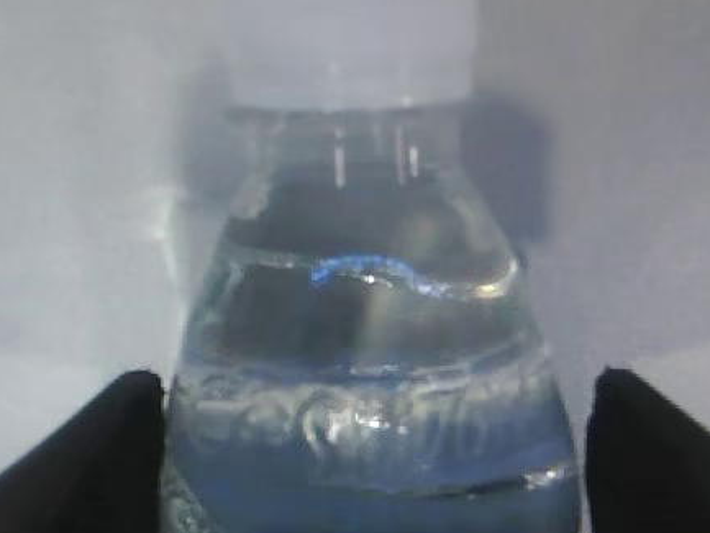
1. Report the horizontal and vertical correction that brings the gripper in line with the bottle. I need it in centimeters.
left by 0.9 cm, then down by 0.1 cm
